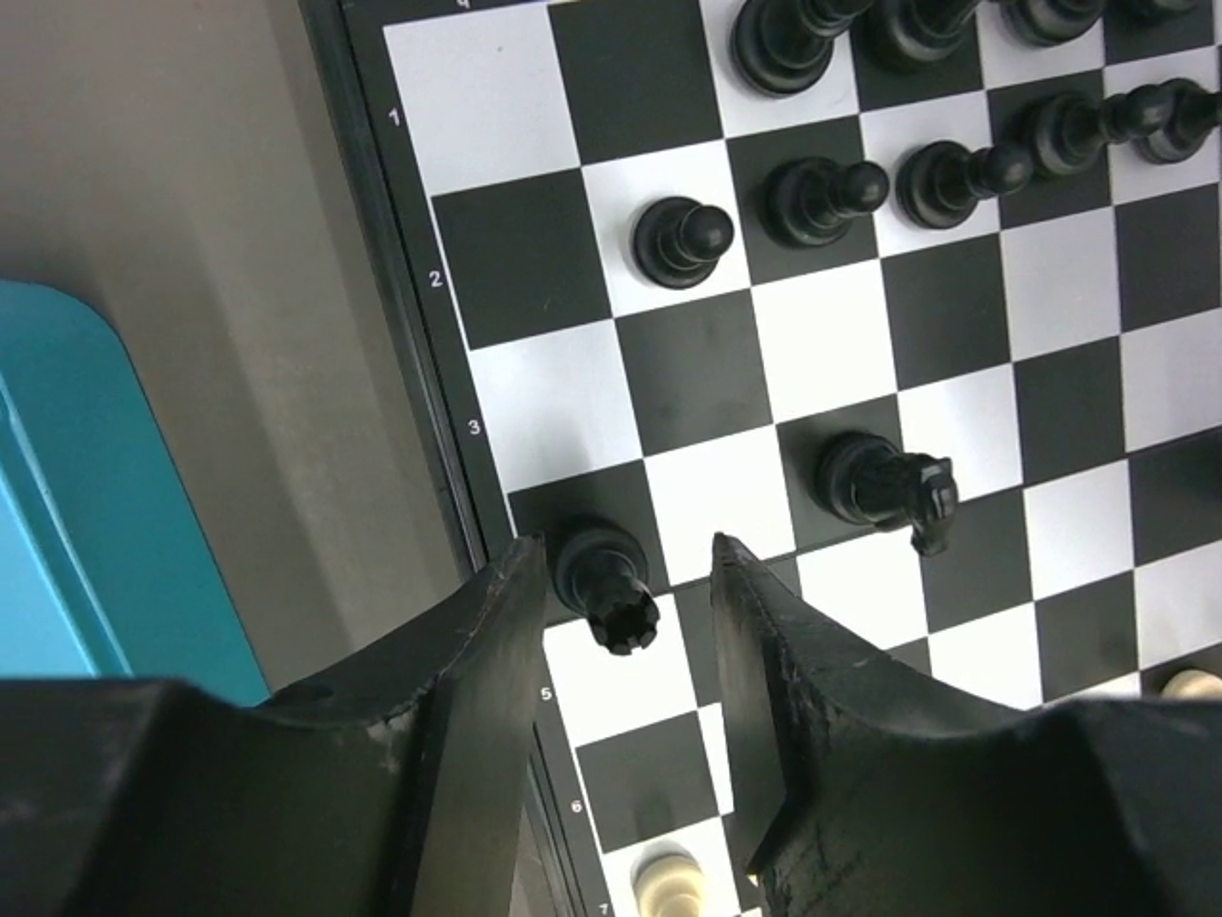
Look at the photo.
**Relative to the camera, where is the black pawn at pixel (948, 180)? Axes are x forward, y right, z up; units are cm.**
(17.8, 7.9, 6.7)

